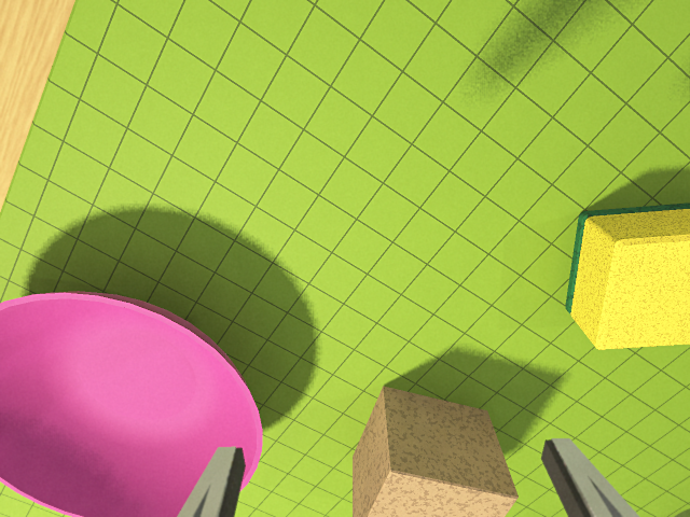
Question: To center the box seen at (x=429, y=461) on the gripper's axis, what sideways and vertical motion is required?
Answer: The end effector points straight at the box seen at (x=429, y=461) after shifting 3.1 centimetres right and 9.8 centimetres down.

Question: Determine the left-right offset of the sponge seen at (x=632, y=276) from the fingertips.
Answer: Laterally, the sponge seen at (x=632, y=276) lies away from the gripper tips by 11.1 centimetres right.

Question: Shift the hand to face point (x=421, y=171): how much over and up or down?
Answer: Lining the jaws up with point (x=421, y=171) requires a translation of 2.4 centimetres right and 3.7 centimetres up.

Question: How far sideways must you move the gripper to be aligned with the bowl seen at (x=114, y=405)?
Answer: In the left-right direction, the bowl is displaced from the claw by 15.0 centimetres left.

Question: left or right for point (x=468, y=66)
Answer: To line up with point (x=468, y=66), the gripper must shift right.

Question: How much should the hand move in the plane normal to the approach direction to point right at point (x=469, y=143)?
Answer: Centering the claw on point (x=469, y=143) means moving it 4.5 centimetres right and 5.0 centimetres up.

Question: how far till the fingertips are even with the sponge seen at (x=632, y=276)
Answer: The sponge seen at (x=632, y=276) lies ahead of the gripper tips, along the gripper axis, by 8.8 centimetres.

